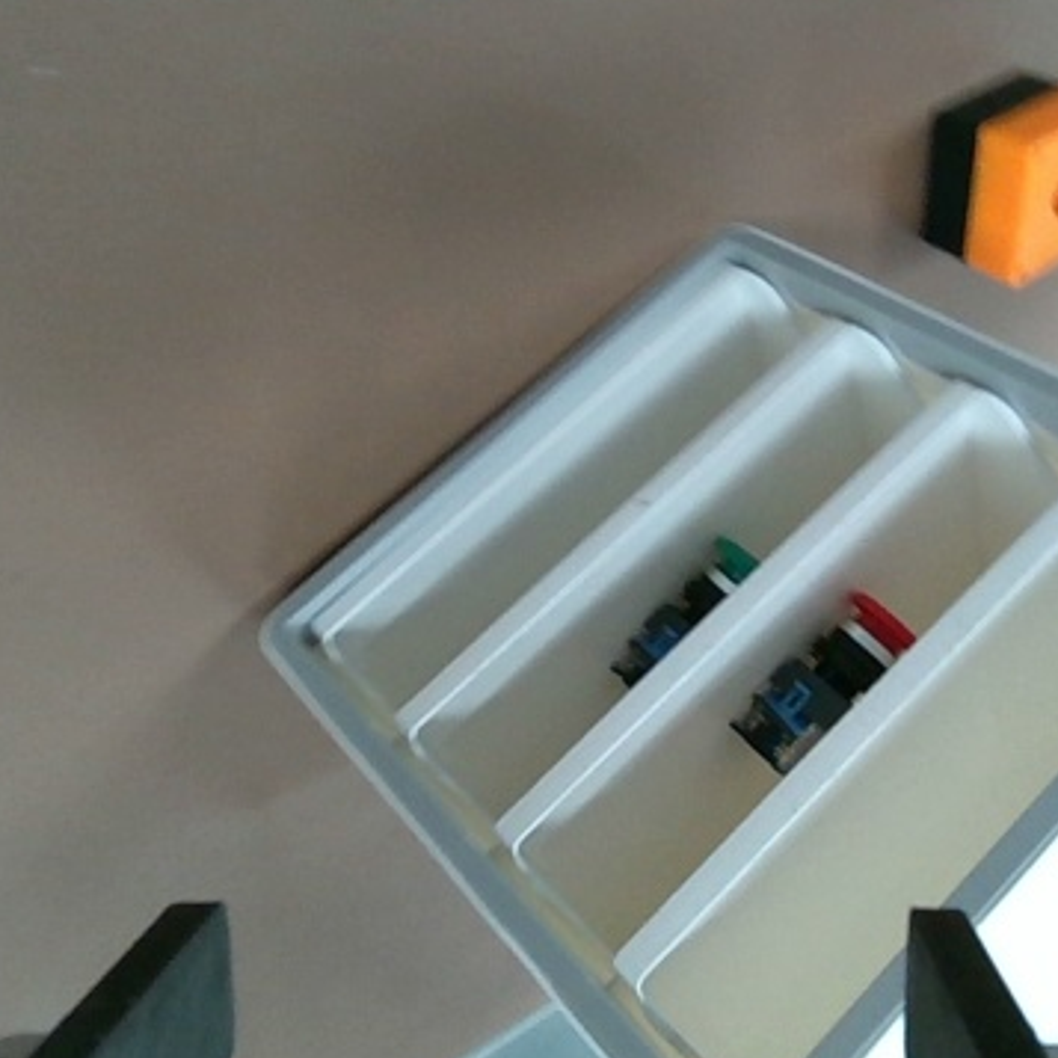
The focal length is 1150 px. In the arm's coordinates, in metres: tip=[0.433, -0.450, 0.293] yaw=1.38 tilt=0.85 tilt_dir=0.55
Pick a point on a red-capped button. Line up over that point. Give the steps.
Red-capped button: at (825, 683)
Going straight down, the gripper lands at: (10, 264)
Gap right in the picture ≈ 0.205 m
Gap up in the picture ≈ -0.179 m
Picture right, in the arm's axes = (cos(yaw), sin(yaw)) = (cos(1.38), sin(1.38)) = (0.190, 0.982)
Picture up, in the arm's axes = (-sin(yaw), cos(yaw)) = (-0.982, 0.190)
Move = gap right × picture right + gap up × picture up = 0.205 × (0.190, 0.982) + (-0.179) × (-0.982, 0.190) = (0.215, 0.167) m
Target = tip + move = (0.433, -0.450) + (0.215, 0.167) = (0.648, -0.283) m
Length of the move = √(0.215² + 0.167²) = 0.272 m
Lined up before moving (within 0.02 m)? 0.272 ≥ 0.02, so no
